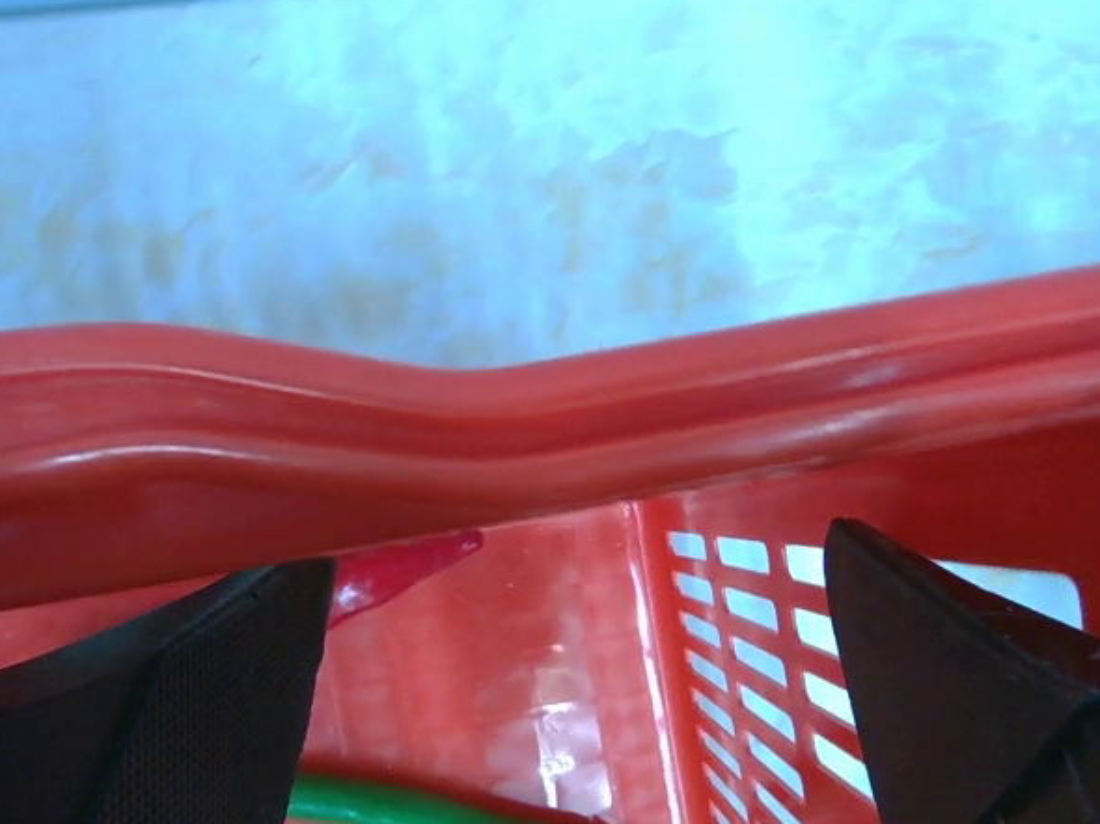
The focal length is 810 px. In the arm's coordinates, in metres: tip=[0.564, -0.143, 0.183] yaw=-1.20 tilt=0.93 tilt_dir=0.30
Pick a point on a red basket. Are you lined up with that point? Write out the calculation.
Red basket: at (267, 444)
Spot straight below the gripper: (543, 511)
Offset right in the picture ≈ -0.036 m
Offset up in the picture ≈ 0.014 m
Picture right, in the arm's axes = (cos(yaw), sin(yaw)) = (cos(-1.20), sin(-1.20)) = (0.362, -0.932)
Picture up, in the arm's axes = (-sin(yaw), cos(yaw)) = (0.932, 0.362)
Move = offset right · picture right + offset up · picture up = -0.036 · (0.362, -0.932) + 0.014 · (0.932, 0.362) = (0.000, 0.039) m
New position = tip + move = (0.564, -0.143) + (0.000, 0.039) = (0.564, -0.104) m
Length of the move = √(0.000² + 0.039²) = 0.039 m
Lined up (within 0.02 m)? 0.039 ≥ 0.02, so no
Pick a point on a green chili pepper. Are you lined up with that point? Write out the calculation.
Green chili pepper: at (332, 800)
Spot straight below the gripper: (543, 511)
Offset right in the picture ≈ -0.073 m
Offset up in the picture ≈ -0.098 m
Picture right, in the arm's axes = (cos(yaw), sin(yaw)) = (cos(-1.20), sin(-1.20)) = (0.362, -0.932)
Picture up, in the arm's axes = (-sin(yaw), cos(yaw)) = (0.932, 0.362)
Move = offset right · picture right + offset up · picture up = -0.073 · (0.362, -0.932) + (-0.098) · (0.932, 0.362) = (-0.118, 0.033) m
New position = tip + move = (0.564, -0.143) + (-0.118, 0.033) = (0.446, -0.110) m
Length of the move = √((-0.118)² + 0.033²) = 0.123 m
Lined up (within 0.02 m)? 0.123 ≥ 0.02, so no
